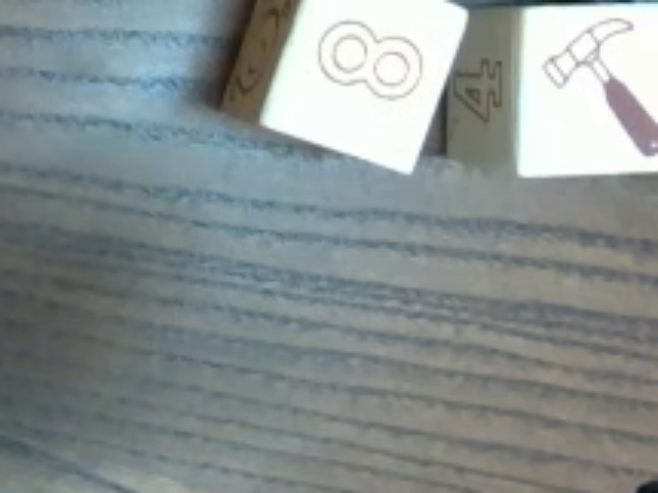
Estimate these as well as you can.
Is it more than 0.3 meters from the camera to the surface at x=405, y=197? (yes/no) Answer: No
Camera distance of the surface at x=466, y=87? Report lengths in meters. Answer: 0.198
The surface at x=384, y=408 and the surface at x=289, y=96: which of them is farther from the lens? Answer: surface at x=384, y=408
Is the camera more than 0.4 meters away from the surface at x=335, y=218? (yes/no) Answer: No
